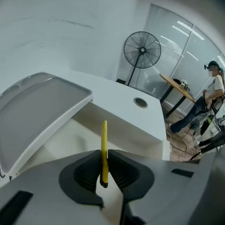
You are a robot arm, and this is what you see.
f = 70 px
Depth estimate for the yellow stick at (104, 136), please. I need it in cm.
From the lens, the yellow stick at (104, 136) is about 11.1 centimetres away.
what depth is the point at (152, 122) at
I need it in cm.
In camera coordinates, the point at (152, 122) has a depth of 26.2 centimetres.
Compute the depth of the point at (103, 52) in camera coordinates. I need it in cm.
The point at (103, 52) lies at roughly 74.3 centimetres from the camera.
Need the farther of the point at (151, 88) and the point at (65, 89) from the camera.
Comparing the point at (151, 88) with the point at (65, 89), the object at greater depth is the point at (151, 88).
